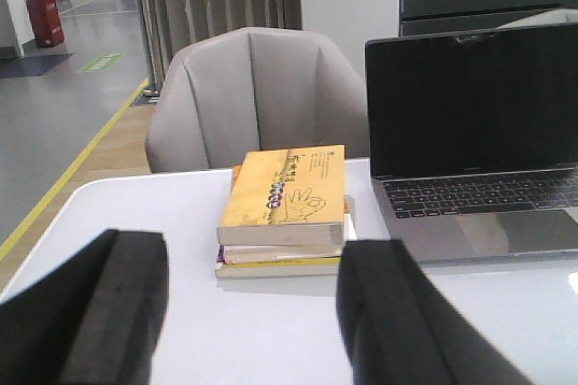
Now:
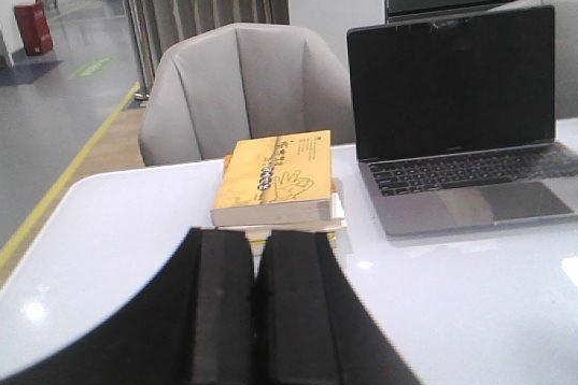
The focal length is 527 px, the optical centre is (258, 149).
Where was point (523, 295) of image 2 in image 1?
[547, 336]
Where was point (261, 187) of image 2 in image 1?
[270, 205]
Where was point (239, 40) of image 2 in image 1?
[252, 45]
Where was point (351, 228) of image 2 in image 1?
hidden
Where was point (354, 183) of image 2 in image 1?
[367, 202]
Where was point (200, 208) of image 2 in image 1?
[207, 222]
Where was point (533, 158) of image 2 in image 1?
[556, 183]
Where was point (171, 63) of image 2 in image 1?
[181, 66]
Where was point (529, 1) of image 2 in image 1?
[554, 15]
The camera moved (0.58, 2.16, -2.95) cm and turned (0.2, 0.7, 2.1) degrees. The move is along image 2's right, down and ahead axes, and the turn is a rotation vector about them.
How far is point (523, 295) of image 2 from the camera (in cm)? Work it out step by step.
In image 1: (547, 336)
Lens distortion: small
Without the rotation = (547, 336) rotated by (-0.2, -0.7, -2.1) degrees = (546, 326)
Shift in y = 326 - 295 = 31 px
Pixels from centre = 326 - 149 = 177 px
Depth = (focal length × move down - pixels from centre × move ahead) / shift = (527 × 2.16 - 177 × (-2.95)) / 31 = (1138.32 - (-522.15)) / 31 = 1660.47 / 31 = 53.6 cm
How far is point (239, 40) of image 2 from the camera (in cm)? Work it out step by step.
In image 1: (252, 45)
Lens distortion: small
Without the rotation = (252, 45) rotated by (-0.2, -0.7, -2.1) degrees = (242, 47)
Shift in y = 47 - 40 = 7 px, too small to triangulate
Depth by eye ≈ 118.3 cm
